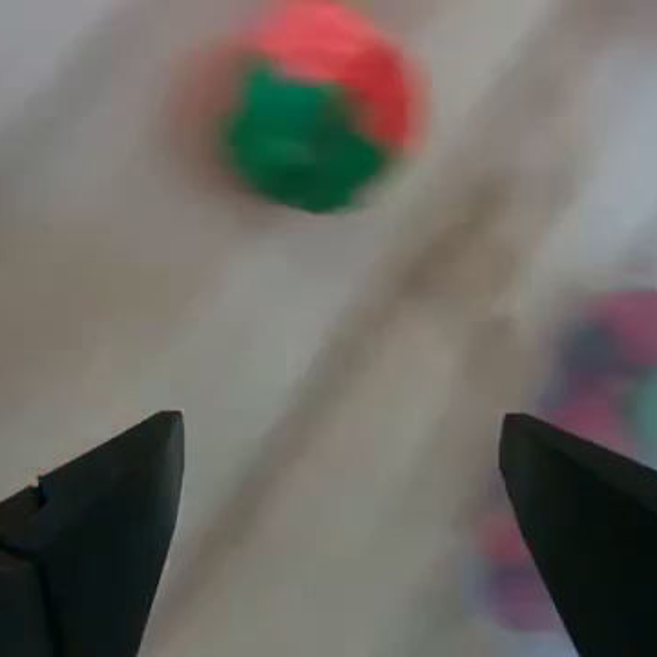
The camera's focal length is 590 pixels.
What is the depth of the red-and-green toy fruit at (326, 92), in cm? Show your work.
Real span ~ 4.1 cm
Endpoints: (244, 178), (382, 35)
Apparent span = sqrt((382 - 244)**2 + (178 - 35)**2) = 199 px
Depth = focal length * real span / apparent span = 590 * 4.1 / 199 = 12.2 cm
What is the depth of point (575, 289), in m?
0.227
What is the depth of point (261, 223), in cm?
15.6
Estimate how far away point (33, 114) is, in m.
0.124
